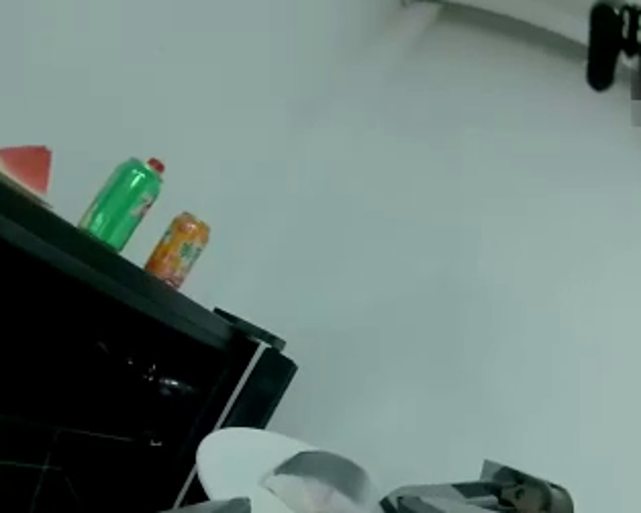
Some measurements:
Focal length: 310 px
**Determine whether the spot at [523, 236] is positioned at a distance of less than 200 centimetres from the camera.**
yes

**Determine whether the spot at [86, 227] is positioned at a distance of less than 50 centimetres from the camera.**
yes

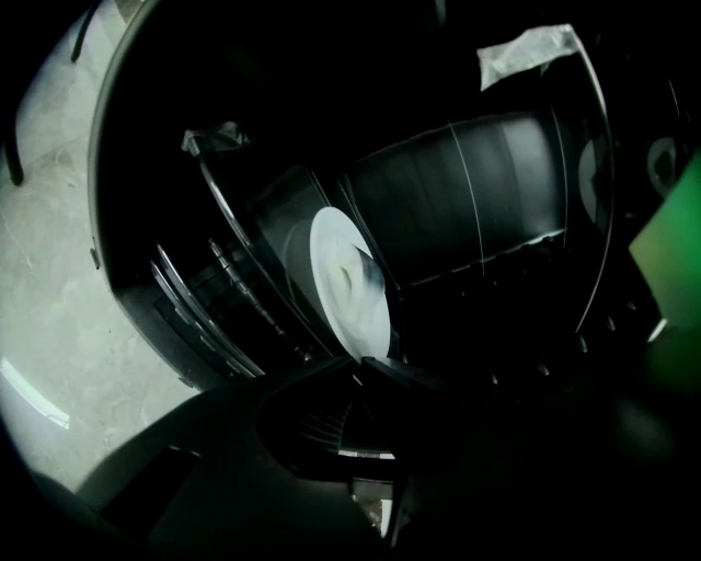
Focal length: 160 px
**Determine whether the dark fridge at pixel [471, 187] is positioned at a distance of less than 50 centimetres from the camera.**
yes

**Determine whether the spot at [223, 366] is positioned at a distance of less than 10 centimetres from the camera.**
no

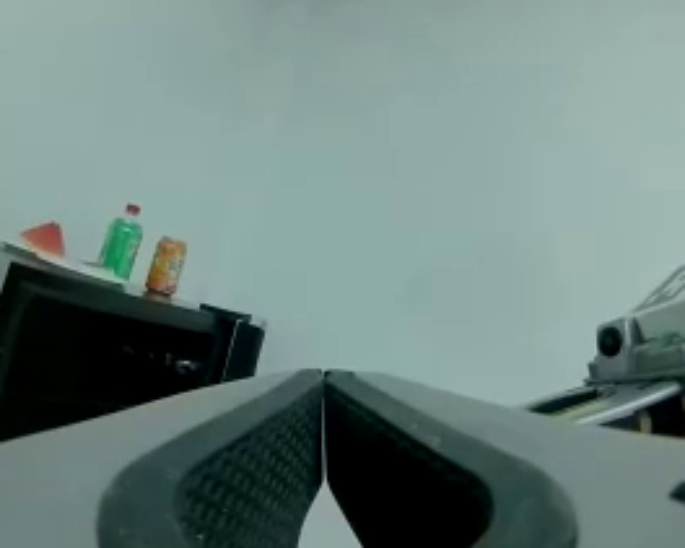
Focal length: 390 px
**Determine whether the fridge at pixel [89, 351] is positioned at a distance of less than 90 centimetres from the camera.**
yes

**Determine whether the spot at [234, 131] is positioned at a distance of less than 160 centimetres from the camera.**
yes

